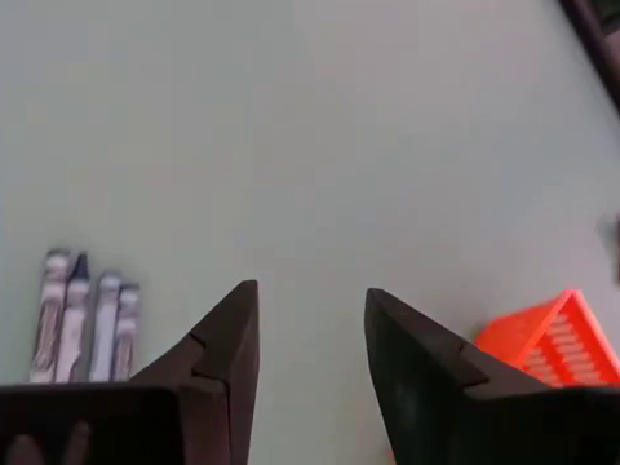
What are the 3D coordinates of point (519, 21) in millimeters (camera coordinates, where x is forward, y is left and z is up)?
(489, -235, 237)

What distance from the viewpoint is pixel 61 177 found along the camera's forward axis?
183 mm

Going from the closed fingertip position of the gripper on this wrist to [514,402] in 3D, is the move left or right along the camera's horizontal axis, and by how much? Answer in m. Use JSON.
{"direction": "right", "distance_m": 0.024}

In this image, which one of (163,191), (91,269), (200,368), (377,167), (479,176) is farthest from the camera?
(479,176)

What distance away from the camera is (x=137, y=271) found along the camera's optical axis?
19.1 centimetres

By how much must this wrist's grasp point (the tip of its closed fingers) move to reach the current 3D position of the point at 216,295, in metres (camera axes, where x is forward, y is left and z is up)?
(0.100, 0.049, -0.013)

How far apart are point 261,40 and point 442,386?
0.258 metres

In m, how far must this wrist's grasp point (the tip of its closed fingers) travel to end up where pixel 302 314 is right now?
0.128

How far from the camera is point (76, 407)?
0.033 metres

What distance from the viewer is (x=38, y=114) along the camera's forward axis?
185mm

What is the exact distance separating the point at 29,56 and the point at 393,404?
0.715 feet

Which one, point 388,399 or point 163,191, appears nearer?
point 388,399

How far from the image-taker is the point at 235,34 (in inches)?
10.31

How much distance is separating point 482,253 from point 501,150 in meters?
0.115

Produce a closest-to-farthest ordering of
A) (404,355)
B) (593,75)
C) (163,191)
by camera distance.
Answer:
(404,355) < (163,191) < (593,75)

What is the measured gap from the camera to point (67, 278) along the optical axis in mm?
170

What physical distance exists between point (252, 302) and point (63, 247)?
131 millimetres

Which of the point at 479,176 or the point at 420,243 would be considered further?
the point at 479,176

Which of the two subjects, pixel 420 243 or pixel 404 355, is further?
pixel 420 243

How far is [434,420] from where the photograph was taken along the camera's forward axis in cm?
7.3

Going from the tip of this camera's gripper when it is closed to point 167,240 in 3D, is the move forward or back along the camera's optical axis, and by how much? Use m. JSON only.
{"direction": "forward", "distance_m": 0.093}

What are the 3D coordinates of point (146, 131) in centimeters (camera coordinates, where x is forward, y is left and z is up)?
(21.2, 8.5, 5.3)

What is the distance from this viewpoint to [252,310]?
0.085 metres

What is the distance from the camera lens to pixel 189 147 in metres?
0.224

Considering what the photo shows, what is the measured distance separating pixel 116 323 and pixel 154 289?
2.4 centimetres

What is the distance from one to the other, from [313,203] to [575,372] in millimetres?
209

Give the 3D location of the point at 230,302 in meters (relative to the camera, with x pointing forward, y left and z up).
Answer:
(0.088, 0.017, -0.015)
